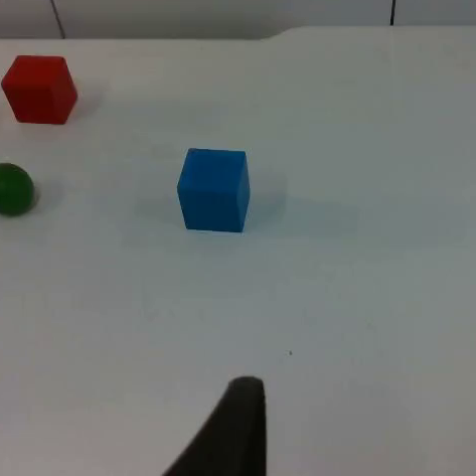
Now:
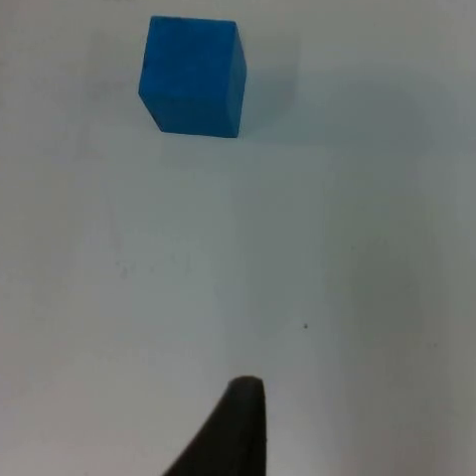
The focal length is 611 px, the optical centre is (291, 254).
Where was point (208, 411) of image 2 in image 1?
[213, 415]
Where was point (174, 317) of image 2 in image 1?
[188, 348]
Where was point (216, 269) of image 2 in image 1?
[223, 315]
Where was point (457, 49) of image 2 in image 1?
[400, 185]
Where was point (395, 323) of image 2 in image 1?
[364, 353]
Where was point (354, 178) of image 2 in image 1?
[330, 258]
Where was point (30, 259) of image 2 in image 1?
[77, 309]
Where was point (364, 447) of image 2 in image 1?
[342, 442]
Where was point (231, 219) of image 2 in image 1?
[236, 283]
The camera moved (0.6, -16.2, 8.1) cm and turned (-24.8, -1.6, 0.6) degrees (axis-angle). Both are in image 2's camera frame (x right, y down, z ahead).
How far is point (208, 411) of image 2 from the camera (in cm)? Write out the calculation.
In image 1: (213, 415)
Lens distortion: small
With the camera's turn undone = (213, 415) rotated by (24.8, 1.6, -0.6) degrees = (232, 146)
Disparity in y = 146 - 411 = -265 px
Pixels from centre = 146 - 254 = -108 px
Depth = (focal length * move down - pixels from centre * move ahead) / disparity = (611 * (-16.2) - (-108) * 8.1) / (-265) = (-9898.2 - (-874.8)) / (-265) = -9023.4 / (-265) = 34.1 cm
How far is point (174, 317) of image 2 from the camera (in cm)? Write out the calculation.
In image 1: (188, 348)
Lens distortion: small
With the camera's turn undone = (188, 348) rotated by (24.8, 1.6, -0.6) degrees = (203, 79)
Disparity in y = 79 - 317 = -238 px
Pixels from centre = 79 - 254 = -175 px
Depth = (focal length * move down - pixels from centre * move ahead) / disparity = (611 * (-16.2) - (-175) * 8.1) / (-238) = (-9898.2 - (-1417.5)) / (-238) = -8480.7 / (-238) = 35.6 cm
